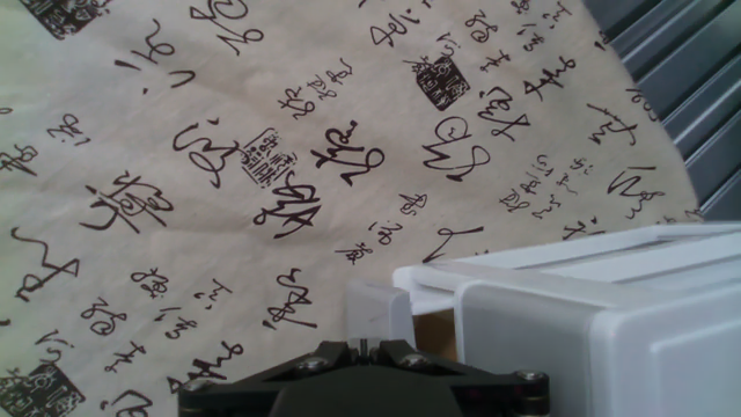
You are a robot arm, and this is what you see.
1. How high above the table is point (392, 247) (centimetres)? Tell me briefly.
It's 0.0 cm up.
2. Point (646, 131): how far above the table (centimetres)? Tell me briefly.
Its height is 2.0 cm.
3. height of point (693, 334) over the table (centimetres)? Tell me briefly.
It's 19.3 cm up.
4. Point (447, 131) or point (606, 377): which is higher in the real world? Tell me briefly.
Point (606, 377) is higher.
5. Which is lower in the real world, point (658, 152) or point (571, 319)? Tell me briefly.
Point (658, 152) is lower.
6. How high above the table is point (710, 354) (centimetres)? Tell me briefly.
It's 19.3 cm up.
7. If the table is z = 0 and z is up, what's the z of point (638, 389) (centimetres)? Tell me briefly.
Its height is 19.3 cm.
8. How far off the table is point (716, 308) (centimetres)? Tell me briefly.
It's 19.3 cm up.
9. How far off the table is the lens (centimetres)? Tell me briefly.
The camera is at 32.6 cm.
